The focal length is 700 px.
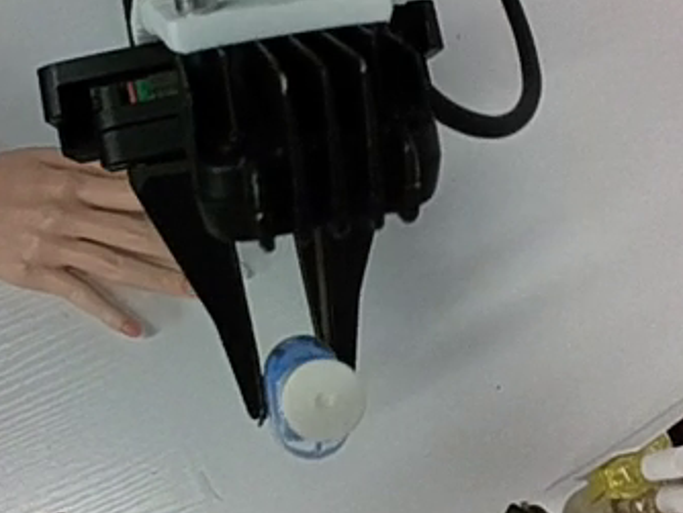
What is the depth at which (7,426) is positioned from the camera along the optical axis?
13.48 inches

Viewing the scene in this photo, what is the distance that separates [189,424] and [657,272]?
0.29 m

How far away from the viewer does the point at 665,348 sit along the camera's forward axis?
40.1 cm

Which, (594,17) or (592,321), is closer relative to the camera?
(592,321)

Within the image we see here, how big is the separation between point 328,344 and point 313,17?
4.11 inches

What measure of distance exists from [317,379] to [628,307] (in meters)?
0.30

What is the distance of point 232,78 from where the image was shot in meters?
0.10

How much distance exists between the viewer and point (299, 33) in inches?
4.04

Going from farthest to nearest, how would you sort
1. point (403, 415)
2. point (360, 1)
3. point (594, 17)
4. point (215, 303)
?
point (594, 17) > point (403, 415) > point (215, 303) > point (360, 1)

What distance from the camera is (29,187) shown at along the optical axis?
0.35 meters

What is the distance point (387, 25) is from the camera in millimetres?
106

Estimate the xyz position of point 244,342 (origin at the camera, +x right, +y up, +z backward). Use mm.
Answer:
(-26, -23, -184)

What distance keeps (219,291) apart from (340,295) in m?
0.03

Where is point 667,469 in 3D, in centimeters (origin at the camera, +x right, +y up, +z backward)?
(16.3, -10.8, -31.7)

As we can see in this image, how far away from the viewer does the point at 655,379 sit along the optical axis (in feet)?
1.29

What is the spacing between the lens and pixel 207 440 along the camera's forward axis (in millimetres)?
355

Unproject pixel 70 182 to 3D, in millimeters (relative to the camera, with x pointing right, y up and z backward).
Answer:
(-143, 38, -350)

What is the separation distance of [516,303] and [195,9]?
0.33 meters

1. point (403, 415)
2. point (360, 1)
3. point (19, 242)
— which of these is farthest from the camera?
point (403, 415)

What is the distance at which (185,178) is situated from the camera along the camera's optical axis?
16.0cm

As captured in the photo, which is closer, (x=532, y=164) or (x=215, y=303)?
(x=215, y=303)
